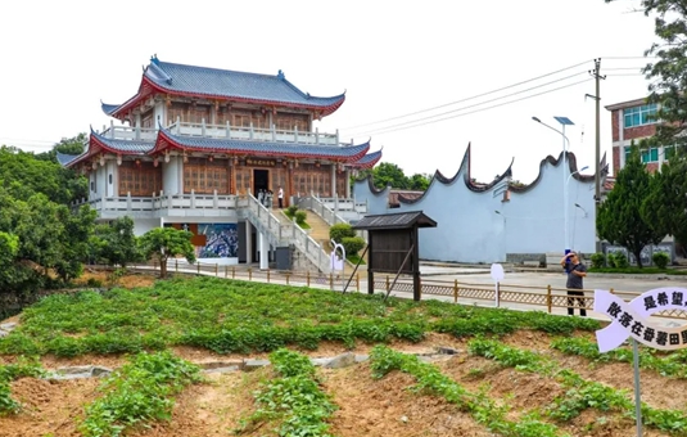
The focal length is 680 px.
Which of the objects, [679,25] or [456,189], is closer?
[679,25]

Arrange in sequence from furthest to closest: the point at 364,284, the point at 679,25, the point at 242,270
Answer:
the point at 242,270 > the point at 364,284 > the point at 679,25

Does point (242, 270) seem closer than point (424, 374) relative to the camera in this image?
No

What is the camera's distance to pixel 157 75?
135 ft

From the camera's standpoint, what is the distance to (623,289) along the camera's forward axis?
2328cm

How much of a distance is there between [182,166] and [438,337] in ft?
90.4

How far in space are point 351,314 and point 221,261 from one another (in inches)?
914

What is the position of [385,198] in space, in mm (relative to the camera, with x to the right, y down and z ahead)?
(2880, -1352, 46051)

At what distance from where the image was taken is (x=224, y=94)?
1621 inches

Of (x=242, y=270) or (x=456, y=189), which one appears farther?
(x=456, y=189)

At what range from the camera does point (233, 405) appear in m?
8.50

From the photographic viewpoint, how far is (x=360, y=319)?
15017 millimetres

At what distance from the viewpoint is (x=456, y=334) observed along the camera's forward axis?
13.0 metres

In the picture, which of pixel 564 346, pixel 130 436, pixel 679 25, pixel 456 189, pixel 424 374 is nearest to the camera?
pixel 130 436

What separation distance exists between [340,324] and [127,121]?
125 ft

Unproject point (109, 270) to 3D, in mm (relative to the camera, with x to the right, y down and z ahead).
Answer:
(-10385, 2311, 30061)

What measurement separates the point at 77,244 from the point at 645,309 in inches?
819

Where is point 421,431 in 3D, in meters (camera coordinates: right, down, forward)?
(0.80, 2.16, 6.87)

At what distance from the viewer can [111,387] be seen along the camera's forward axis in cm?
823

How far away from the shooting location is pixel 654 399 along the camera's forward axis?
27.0 ft

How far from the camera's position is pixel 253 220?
36.3 meters

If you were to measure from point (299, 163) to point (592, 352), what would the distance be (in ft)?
107

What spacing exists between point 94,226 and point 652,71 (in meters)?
20.2
